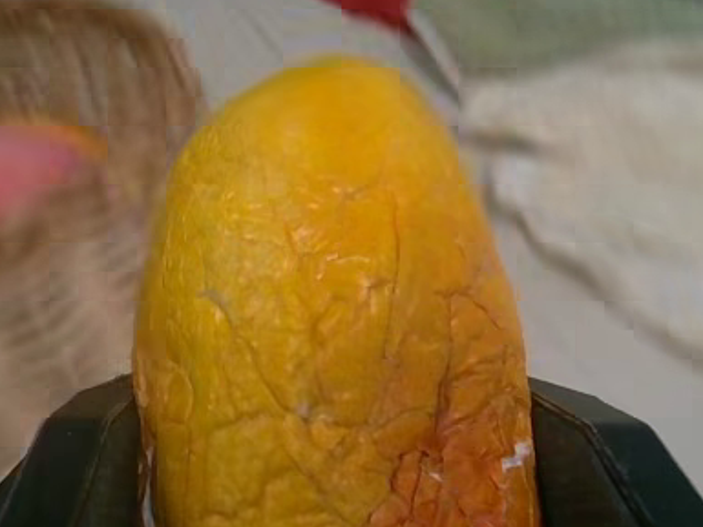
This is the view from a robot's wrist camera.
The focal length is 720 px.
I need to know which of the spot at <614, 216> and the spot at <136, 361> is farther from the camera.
spot at <614, 216>
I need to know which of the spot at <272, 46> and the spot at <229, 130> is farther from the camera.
spot at <272, 46>
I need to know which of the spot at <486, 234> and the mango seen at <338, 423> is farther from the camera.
spot at <486, 234>
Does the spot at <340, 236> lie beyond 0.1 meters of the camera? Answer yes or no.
No
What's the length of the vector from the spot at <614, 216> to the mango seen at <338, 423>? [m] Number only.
0.319
